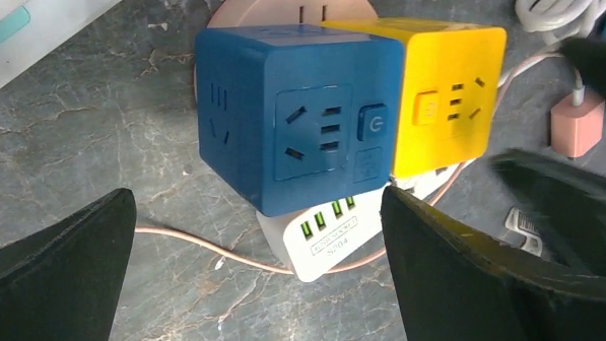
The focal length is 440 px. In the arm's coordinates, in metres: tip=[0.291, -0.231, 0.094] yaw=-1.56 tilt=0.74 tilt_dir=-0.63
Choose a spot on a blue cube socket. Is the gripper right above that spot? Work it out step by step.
Blue cube socket: at (297, 130)
Going straight down, the gripper lands at: (248, 192)
Gap right in the image ≈ 0.014 m
Gap up in the image ≈ 0.023 m
Image right, in the arm's axes = (cos(yaw), sin(yaw)) = (cos(-1.56), sin(-1.56)) = (0.011, -1.000)
Image up, in the arm's axes = (-sin(yaw), cos(yaw)) = (1.000, 0.011)
Move = gap right * image right + gap up * image up = 0.014 * (0.011, -1.000) + 0.023 * (1.000, 0.011) = (0.023, -0.014) m
New position = tip + move = (0.291, -0.231) + (0.023, -0.014) = (0.314, -0.245) m
Length of the move = sqrt(0.023^2 + (-0.014)^2) = 0.027 m
Lined up (within 0.02 m)? 0.027 >= 0.02, so no
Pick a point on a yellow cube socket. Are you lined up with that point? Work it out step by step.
Yellow cube socket: at (445, 107)
Going straight down, the gripper lands at: (248, 192)
Gap right in the image ≈ 0.084 m
Gap up in the image ≈ 0.023 m
Image right, in the arm's axes = (cos(yaw), sin(yaw)) = (cos(-1.56), sin(-1.56)) = (0.011, -1.000)
Image up, in the arm's axes = (-sin(yaw), cos(yaw)) = (1.000, 0.011)
Move = gap right * image right + gap up * image up = 0.084 * (0.011, -1.000) + 0.023 * (1.000, 0.011) = (0.024, -0.084) m
New position = tip + move = (0.291, -0.231) + (0.024, -0.084) = (0.315, -0.315) m
Length of the move = sqrt(0.024^2 + (-0.084)^2) = 0.087 m
Lined up (within 0.02 m)? 0.087 >= 0.02, so no
